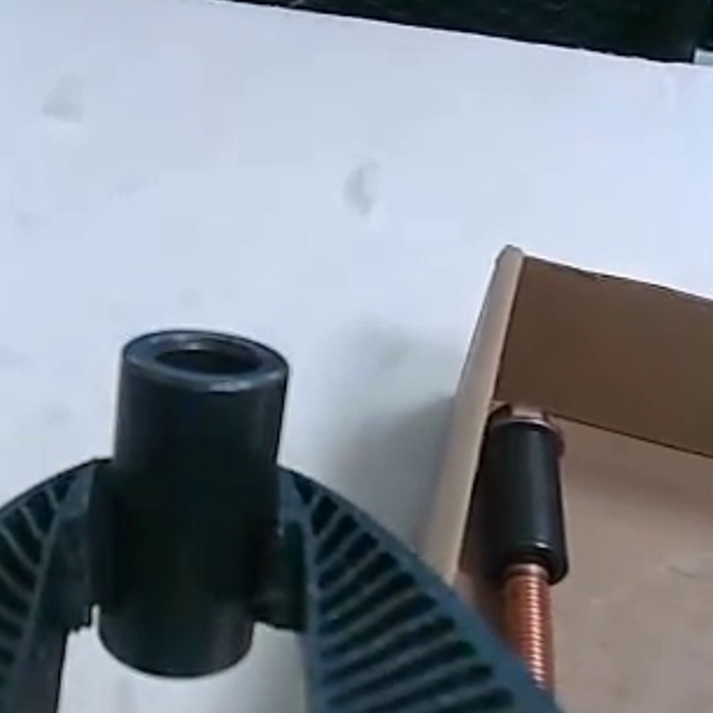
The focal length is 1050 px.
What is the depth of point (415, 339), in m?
0.306
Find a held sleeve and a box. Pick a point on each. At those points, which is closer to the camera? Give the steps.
Held sleeve: pixel (201, 453), depth: about 12.0 cm
Box: pixel (667, 325), depth: about 25.1 cm
Compare the depths: 12.0 < 25.1
Answer: held sleeve
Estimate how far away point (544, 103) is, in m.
0.409
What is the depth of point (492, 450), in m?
0.253
